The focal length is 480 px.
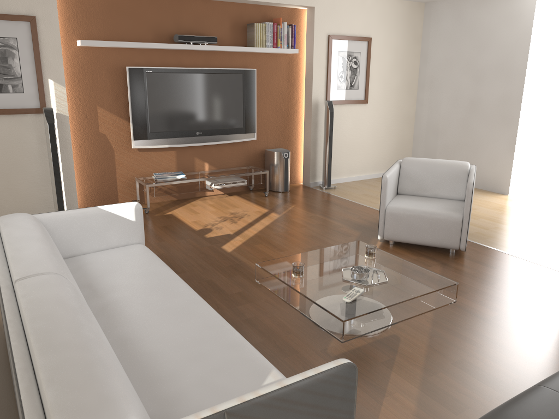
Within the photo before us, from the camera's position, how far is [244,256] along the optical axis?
4.12 metres

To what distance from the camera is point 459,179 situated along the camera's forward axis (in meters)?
4.57

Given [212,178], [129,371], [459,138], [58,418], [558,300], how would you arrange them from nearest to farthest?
[58,418]
[129,371]
[558,300]
[212,178]
[459,138]

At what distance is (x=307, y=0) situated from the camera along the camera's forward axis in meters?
5.98

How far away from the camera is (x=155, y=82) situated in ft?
17.6

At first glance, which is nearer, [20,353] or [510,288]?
[20,353]

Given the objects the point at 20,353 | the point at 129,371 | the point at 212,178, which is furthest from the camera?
the point at 212,178

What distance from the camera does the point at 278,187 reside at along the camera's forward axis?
6.33 meters

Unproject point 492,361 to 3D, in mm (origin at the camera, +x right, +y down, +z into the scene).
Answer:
(1166, 835, 2649)

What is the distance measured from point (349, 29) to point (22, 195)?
4.45 metres

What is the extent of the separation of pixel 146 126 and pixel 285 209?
1.83 m

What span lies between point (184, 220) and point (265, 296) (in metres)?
1.99

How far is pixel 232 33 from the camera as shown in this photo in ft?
19.1

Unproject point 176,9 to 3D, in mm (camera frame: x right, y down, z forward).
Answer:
(-1153, -2229, 5394)

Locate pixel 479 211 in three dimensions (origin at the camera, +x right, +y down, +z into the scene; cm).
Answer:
(229, 3, 555)

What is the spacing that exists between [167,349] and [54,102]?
3.59 meters

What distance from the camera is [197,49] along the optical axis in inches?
217

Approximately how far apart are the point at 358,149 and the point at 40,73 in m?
4.20

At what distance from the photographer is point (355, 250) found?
3.44 meters

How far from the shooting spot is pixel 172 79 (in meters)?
5.47

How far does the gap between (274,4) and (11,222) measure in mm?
4336

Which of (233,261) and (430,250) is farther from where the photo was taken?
(430,250)

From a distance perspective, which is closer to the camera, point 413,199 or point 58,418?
point 58,418
